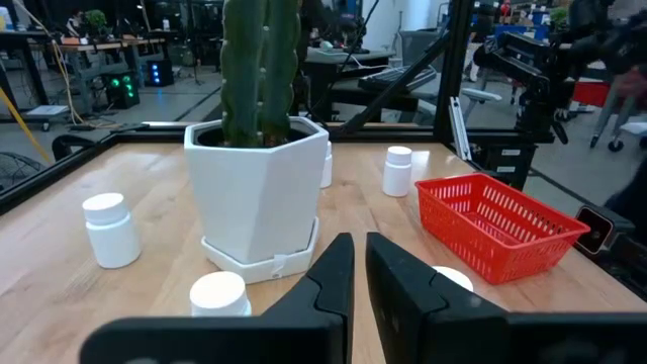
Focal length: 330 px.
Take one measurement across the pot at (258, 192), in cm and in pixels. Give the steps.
Actual size ≈ 11.5 cm
Edge pixels: (196, 203), (317, 198)
Size in pixels = sqrt((317 - 196)^2 + (203 - 198)^2) = 121 px
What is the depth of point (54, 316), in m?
0.28
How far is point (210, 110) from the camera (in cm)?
347.3
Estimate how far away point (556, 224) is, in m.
0.35
